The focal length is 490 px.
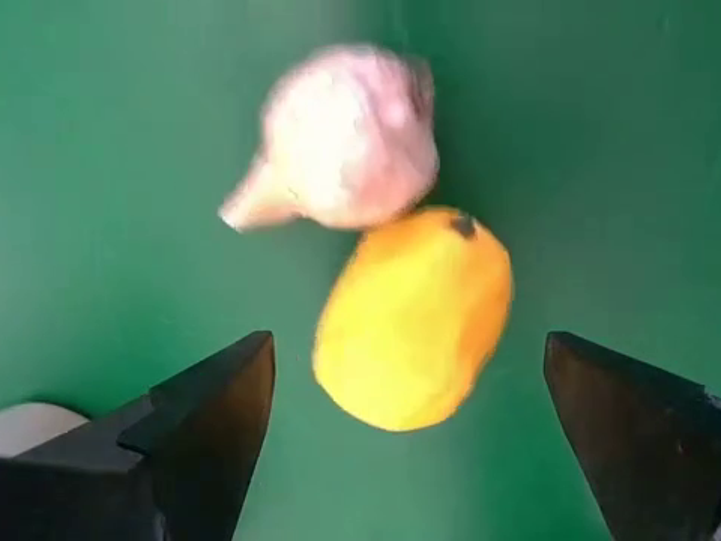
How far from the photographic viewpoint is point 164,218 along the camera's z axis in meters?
0.153

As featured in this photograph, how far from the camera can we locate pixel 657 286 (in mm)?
153

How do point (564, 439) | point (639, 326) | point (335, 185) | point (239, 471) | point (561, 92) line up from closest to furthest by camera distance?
point (239, 471), point (335, 185), point (561, 92), point (639, 326), point (564, 439)

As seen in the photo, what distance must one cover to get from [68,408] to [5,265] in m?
0.062

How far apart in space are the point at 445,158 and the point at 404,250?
1.42 inches

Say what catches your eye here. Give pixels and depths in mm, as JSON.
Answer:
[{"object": "white garlic bulb", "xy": [338, 143], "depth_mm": 107}, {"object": "yellow lemon", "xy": [413, 319], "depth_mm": 115}]

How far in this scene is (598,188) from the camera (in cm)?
14.0

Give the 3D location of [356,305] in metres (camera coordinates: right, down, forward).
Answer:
(-0.001, 0.009, 0.123)

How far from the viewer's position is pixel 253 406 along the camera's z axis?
0.092m

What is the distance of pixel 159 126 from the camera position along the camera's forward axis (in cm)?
14.0

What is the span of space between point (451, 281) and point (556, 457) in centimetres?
11.7

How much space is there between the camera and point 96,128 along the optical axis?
5.57 inches

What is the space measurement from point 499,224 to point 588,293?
0.039 m

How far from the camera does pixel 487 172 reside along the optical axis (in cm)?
14.0

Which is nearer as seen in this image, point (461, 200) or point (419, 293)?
point (419, 293)

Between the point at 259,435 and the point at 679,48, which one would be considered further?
the point at 679,48

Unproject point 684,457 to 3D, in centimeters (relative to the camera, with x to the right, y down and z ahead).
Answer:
(4.6, 2.7, 6.7)

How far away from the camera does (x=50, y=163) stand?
5.79 inches
